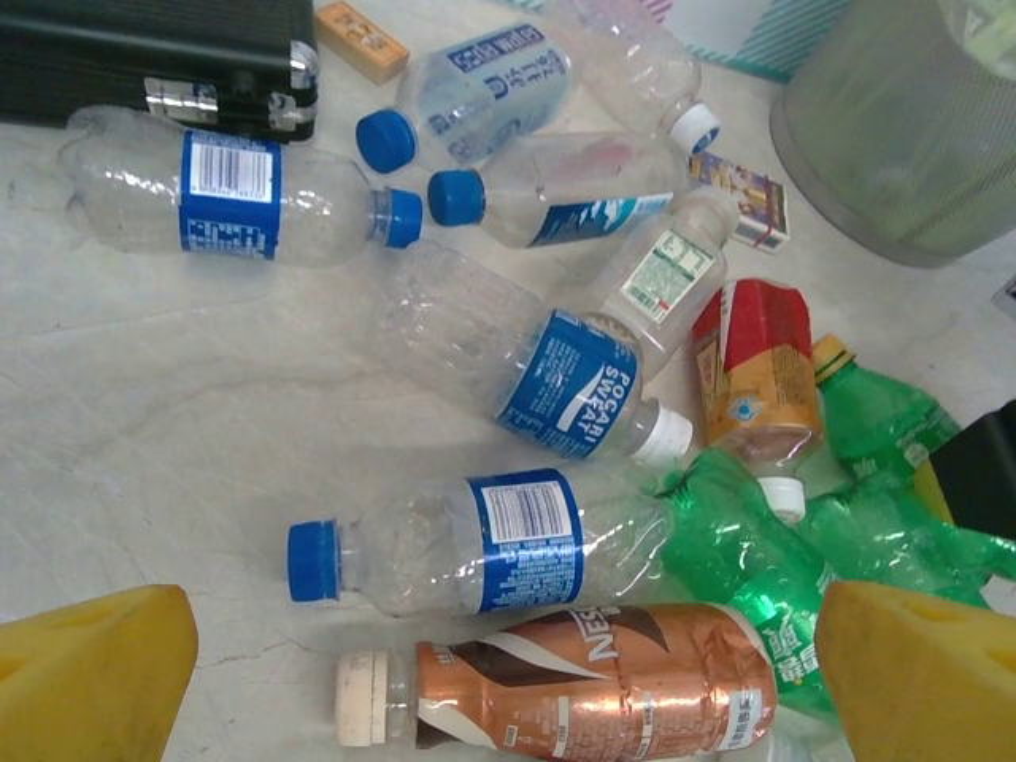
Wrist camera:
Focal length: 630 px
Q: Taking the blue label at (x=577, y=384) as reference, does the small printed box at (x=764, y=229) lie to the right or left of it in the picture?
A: right
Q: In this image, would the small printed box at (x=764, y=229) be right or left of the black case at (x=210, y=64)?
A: right
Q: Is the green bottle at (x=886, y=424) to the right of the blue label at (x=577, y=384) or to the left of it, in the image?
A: right
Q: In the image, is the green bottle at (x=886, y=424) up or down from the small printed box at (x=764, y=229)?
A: down
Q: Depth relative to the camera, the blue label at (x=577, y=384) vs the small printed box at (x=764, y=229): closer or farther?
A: closer
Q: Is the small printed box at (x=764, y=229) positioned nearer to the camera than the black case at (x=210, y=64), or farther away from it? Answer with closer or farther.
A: farther
